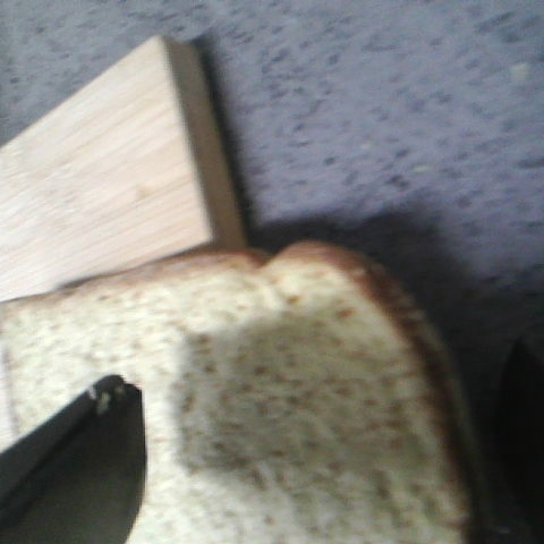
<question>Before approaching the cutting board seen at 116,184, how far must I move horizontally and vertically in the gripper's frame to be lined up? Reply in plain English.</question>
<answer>In the gripper frame, pointing the fingers straight at the cutting board seen at 116,184 calls for a shift of 2.5 in to the left and 1.2 in up.</answer>
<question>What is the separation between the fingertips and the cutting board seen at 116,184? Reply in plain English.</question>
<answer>Straight-line range from the fingertips to the cutting board seen at 116,184: 4.1 in.</answer>
